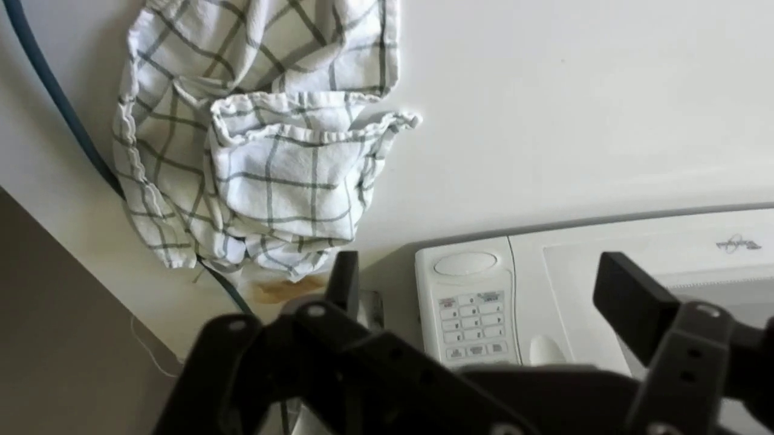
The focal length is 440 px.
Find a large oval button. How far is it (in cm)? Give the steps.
Position in the image: (465, 263)
Edge pixels: (433, 269), (496, 258)
Size in the image = √((496 - 433)² + (269 - 258)²) = 64 px
Real size ≈ 6.6 cm
Distance = focal length · real size / size in the image = 440 · 6.6 / 64 = 45.4 cm
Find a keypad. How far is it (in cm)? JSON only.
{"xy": [473, 316], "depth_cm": 42.9}
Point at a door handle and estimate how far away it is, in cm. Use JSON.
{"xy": [548, 351], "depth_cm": 39.7}
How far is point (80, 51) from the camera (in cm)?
31.8
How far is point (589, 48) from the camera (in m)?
0.329
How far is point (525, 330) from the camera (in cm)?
41.2
